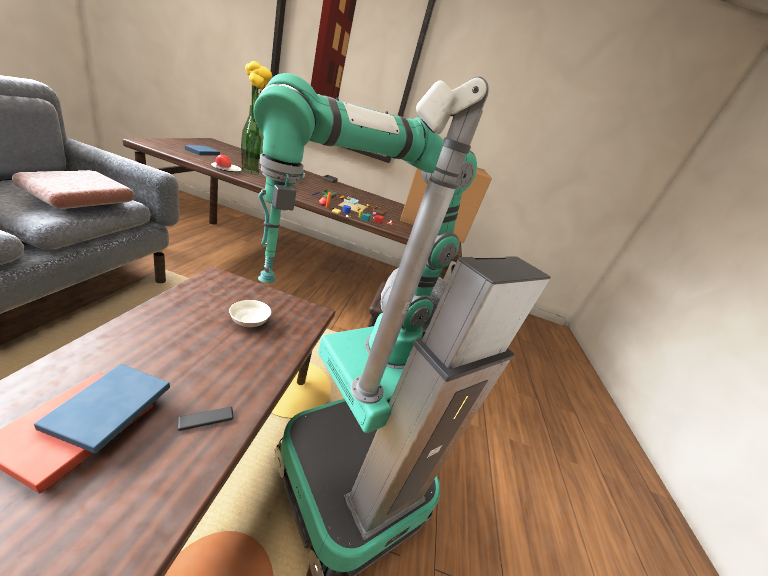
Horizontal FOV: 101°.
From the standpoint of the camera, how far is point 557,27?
7.878ft

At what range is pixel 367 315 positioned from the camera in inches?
98.90

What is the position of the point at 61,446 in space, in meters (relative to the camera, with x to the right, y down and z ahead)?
(-0.748, 0.367, 0.728)

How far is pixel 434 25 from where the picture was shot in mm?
2540

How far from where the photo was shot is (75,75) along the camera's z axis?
3.147 metres

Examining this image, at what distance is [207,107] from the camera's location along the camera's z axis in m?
3.169

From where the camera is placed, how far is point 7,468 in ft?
2.195

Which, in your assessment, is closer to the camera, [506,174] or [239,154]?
[239,154]

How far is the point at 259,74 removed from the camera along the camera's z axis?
1897 millimetres

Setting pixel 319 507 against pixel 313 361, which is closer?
pixel 319 507

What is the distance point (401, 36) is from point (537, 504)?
3384mm

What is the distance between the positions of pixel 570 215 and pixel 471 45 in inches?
66.99

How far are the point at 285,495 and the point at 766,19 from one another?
4.159 metres

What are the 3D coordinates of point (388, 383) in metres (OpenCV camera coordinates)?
(0.013, 0.271, 0.889)

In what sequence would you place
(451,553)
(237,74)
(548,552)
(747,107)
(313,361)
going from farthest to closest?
(237,74) > (747,107) > (313,361) > (548,552) > (451,553)

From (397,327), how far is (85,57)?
15.110 feet

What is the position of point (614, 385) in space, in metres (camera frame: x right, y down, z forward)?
(1.844, 0.780, 2.512)

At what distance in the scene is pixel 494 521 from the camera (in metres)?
1.405

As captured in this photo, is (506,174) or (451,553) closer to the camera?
(451,553)

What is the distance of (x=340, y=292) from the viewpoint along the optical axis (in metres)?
2.694

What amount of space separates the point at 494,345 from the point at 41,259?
1.936m

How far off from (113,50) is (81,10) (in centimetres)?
39.1

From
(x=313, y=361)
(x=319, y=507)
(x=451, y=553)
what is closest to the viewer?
(x=319, y=507)
